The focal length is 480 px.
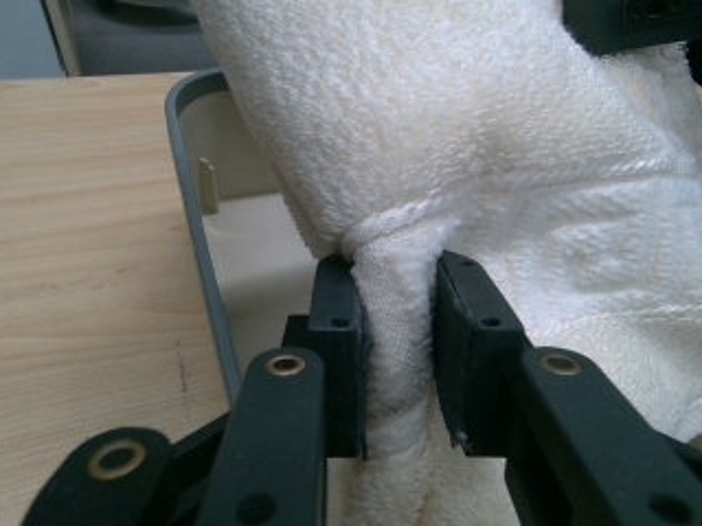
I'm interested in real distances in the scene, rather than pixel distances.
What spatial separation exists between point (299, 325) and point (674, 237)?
10.0 cm

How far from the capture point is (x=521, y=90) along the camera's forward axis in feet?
0.364

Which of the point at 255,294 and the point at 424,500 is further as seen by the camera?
the point at 255,294

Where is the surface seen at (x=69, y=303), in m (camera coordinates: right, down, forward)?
(-0.148, 0.021, 0.248)

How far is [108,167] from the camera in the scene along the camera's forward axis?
318 millimetres

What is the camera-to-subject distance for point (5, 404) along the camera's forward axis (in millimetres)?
210

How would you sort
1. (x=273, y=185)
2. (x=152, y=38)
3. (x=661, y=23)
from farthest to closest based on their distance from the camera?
(x=152, y=38) → (x=273, y=185) → (x=661, y=23)

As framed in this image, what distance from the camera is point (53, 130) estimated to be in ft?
1.093

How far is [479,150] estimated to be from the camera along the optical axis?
0.106 meters

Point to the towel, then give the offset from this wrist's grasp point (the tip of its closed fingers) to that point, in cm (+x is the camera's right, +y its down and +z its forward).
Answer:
[494,141], offset (2.4, -3.5, -0.6)

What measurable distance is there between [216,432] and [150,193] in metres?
0.273

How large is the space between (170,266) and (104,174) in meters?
0.093

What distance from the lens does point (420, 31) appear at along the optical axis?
9.8cm

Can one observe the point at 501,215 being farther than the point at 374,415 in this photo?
Yes

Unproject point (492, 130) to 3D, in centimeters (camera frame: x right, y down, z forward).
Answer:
(3.2, -3.0, 10.7)

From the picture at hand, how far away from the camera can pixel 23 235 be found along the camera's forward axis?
0.888 ft

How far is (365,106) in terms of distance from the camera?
0.092 m

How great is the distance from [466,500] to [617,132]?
0.307 ft
